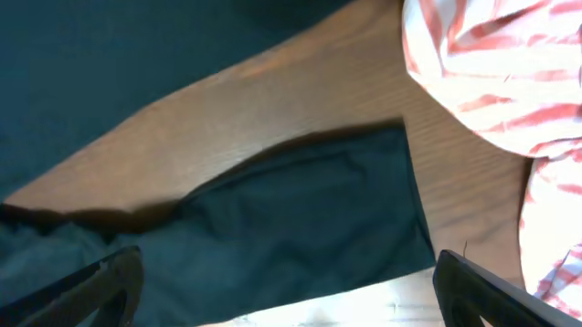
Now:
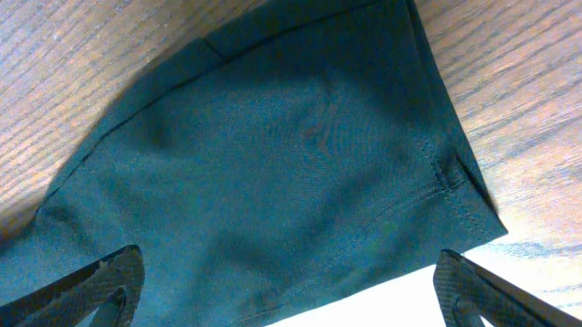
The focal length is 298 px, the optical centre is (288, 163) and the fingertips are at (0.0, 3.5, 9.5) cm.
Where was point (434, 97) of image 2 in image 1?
[411, 190]
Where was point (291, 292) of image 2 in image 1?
[318, 283]
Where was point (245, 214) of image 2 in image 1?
[305, 229]
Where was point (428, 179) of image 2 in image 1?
[403, 230]
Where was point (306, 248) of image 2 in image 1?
[332, 258]
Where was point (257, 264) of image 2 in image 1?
[302, 262]
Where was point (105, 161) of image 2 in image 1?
[245, 188]
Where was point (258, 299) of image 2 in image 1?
[298, 284]
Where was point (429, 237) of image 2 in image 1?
[400, 262]
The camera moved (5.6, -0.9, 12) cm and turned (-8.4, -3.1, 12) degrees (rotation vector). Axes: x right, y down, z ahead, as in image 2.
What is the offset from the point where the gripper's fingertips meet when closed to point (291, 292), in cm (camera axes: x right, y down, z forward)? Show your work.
Same point in image 1: (318, 283)
Lens distortion: small
Corrected for the turn = (318, 283) rotated by (8.4, 3.1, -12) degrees = (352, 226)
Shift in y = 226 - 292 = -66 px
Pixels from centre = 226 - 163 = 63 px
Depth = (focal length * move down - pixels from centre * move ahead) / shift = (298 * (-0.9) - 63 * 12) / (-66) = (-268.2 - 756) / (-66) = -1024.2 / (-66) = 15.5 cm
Right of the camera = (x - centre x) * depth / focal length = (291 - 288) * 15.5 / 298 = 0.2 cm
Down from the camera = (y - centre y) * depth / focal length = (292 - 163) * 15.5 / 298 = 6.7 cm
Offset = (right, down, depth) - fingertips = (0.2, 6.7, 15.5) - (0.0, 3.5, 9.5) = (0.2, 3.2, 6.0) cm
Between the fingers? no
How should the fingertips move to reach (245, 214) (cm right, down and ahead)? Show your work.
Same point in image 1: (305, 229)
Lens distortion: small
Corrected for the turn = (305, 229) rotated by (8.4, 3.1, -12) degrees = (329, 178)
Shift in x = 329 - 245 = 84 px
Pixels from centre = 329 - 288 = 41 px
Depth = (focal length * move right - pixels from centre * move ahead) / shift = (298 * 5.6 - 41 * 12) / 84 = (1668.8 - 492) / 84 = 1176.8 / 84 = 14.0 cm
Right of the camera = (x - centre x) * depth / focal length = (245 - 288) * 14.0 / 298 = -2.0 cm
Down from the camera = (y - centre y) * depth / focal length = (214 - 163) * 14.0 / 298 = 2.4 cm
Offset = (right, down, depth) - fingertips = (-2.0, 2.4, 14.0) - (0.0, 3.5, 9.5) = (-2.0, -1.1, 4.5) cm
Between the fingers? no
